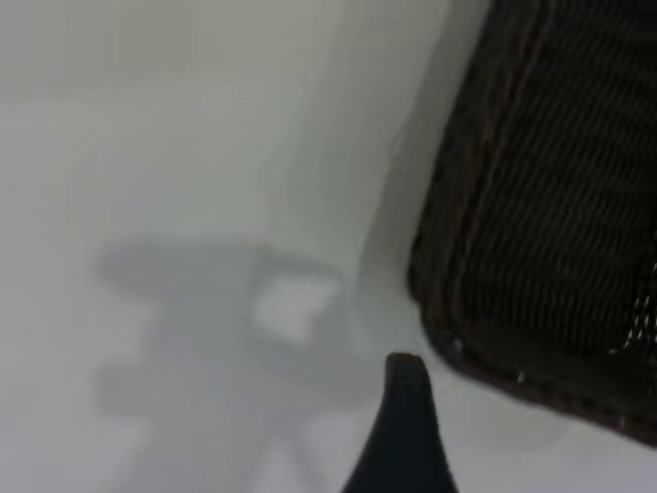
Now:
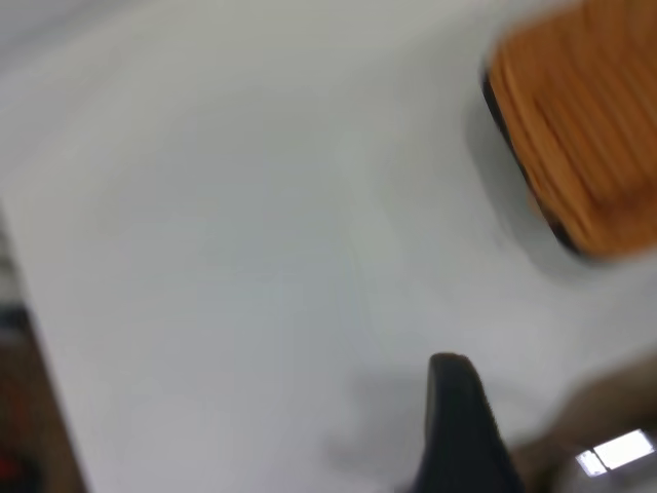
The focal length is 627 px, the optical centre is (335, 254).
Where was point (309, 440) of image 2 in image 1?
out of view
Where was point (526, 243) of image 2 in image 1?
[490, 392]
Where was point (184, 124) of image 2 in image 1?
out of view
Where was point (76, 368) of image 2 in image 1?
out of view
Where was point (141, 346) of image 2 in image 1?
out of view
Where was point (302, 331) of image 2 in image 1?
[112, 449]
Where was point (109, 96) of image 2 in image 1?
out of view
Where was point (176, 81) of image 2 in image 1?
out of view
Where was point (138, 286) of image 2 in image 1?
out of view
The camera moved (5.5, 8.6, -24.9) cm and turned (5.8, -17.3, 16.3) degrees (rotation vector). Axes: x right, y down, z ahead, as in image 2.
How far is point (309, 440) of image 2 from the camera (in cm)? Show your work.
Match in image 1: out of view, so can't triangulate
Depth: about 58.5 cm
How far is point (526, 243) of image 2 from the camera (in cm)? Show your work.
Match in image 1: (490, 392)
Lens distortion: small
Without the rotation = (490, 392) rotated by (-5.8, 17.3, -16.3) degrees = (771, 397)
Disparity in x = 771 - 526 = 245 px
Pixels from centre = 771 - 335 = 436 px
Depth = (focal length * move right - pixels from centre * move ahead) / disparity = (627 * 5.5 - 436 * (-24.9)) / 245 = (3448.5 - (-10856.4)) / 245 = 14304.9 / 245 = 58.4 cm
